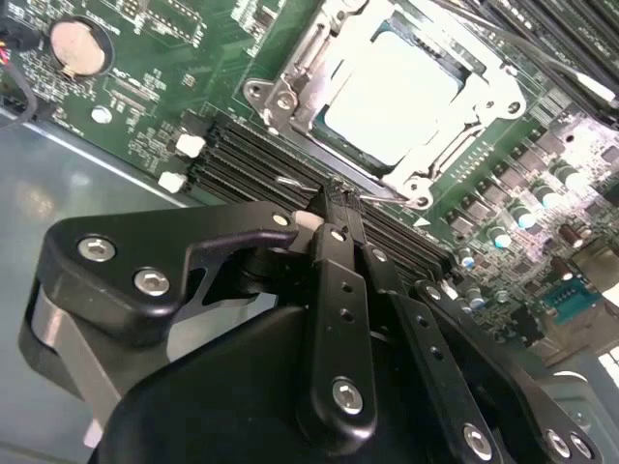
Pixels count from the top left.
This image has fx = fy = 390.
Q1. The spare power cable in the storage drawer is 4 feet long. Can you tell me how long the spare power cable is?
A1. 4 feet

Q2. Is it the surface at x=250, y=224 or the motherboard located at x=146, y=87 that's farther from the camera? Use a full sentence.
A2. From the camera's viewpoint, the farther of the surface at x=250, y=224 and the motherboard located at x=146, y=87 is the motherboard located at x=146, y=87.

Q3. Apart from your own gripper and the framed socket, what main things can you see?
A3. Green circuit board, round coin battery, black memory slots, grey surface

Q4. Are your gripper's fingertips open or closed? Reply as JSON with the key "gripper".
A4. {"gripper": "closed"}

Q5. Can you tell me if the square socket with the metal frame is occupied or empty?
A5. Occupied

